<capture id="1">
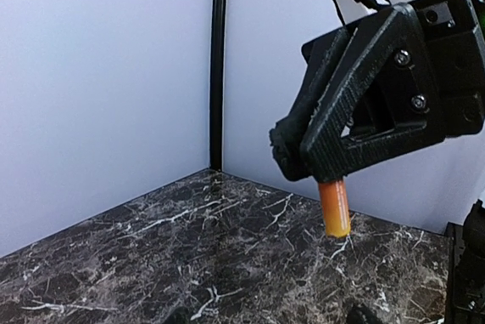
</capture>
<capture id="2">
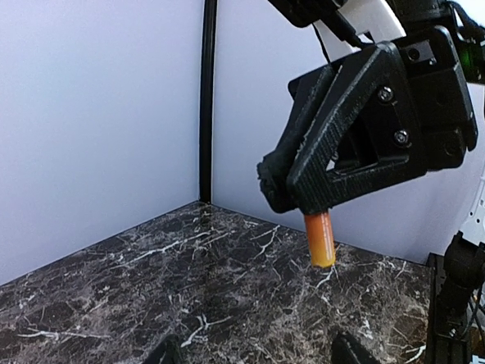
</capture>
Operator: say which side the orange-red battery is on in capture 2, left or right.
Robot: Right
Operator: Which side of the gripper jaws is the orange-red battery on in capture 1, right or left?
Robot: Right
